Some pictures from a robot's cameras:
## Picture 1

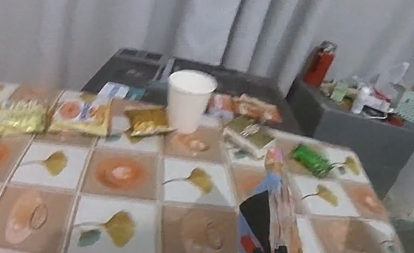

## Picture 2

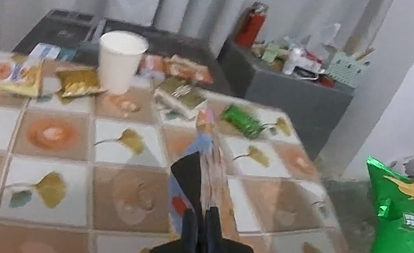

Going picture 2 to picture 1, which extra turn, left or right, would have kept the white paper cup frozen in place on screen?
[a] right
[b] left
[a]
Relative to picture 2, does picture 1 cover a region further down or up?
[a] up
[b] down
[a]
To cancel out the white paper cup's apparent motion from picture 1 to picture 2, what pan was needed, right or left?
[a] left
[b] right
[a]
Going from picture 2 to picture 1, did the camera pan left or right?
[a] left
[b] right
[a]
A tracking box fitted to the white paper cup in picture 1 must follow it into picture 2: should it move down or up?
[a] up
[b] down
[a]
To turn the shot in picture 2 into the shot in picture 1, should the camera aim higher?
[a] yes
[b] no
[a]
